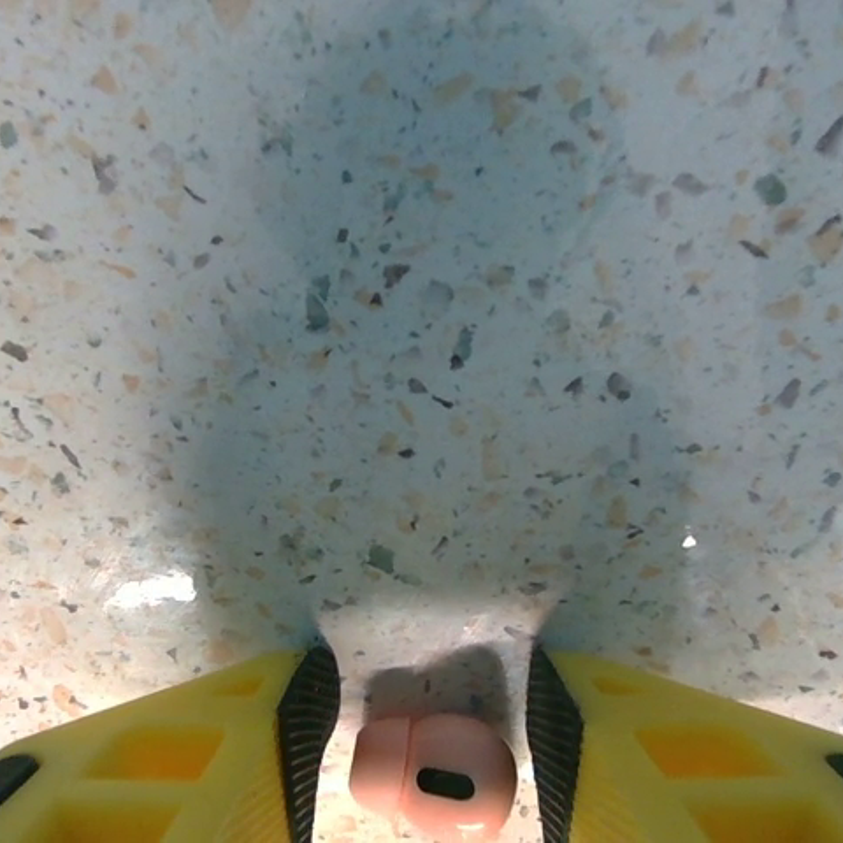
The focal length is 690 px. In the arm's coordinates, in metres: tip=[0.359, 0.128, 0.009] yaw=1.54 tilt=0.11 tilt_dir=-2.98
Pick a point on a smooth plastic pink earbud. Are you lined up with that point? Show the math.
Smooth plastic pink earbud: at (441, 771)
Going straight down, the gripper lands at: (425, 683)
Error right in the image ≈ 0.002 m
Error up in the image ≈ -0.004 m
Image right, in the arm's axes = (cos(yaw), sin(yaw)) = (cos(1.54), sin(1.54)) = (0.031, 1.000)
Image up, in the arm's axes = (-sin(yaw), cos(yaw)) = (-1.000, 0.031)
Move = error right × image right + error up × image up = 0.002 × (0.031, 1.000) + (-0.004) × (-1.000, 0.031) = (0.004, 0.002) m
Target = tip + move = (0.359, 0.128) + (0.004, 0.002) = (0.363, 0.130) m
Distance to move = √(0.004² + 0.002²) = 0.004 m
Lined up (within 0.02 m)? 0.004 < 0.02, so yes
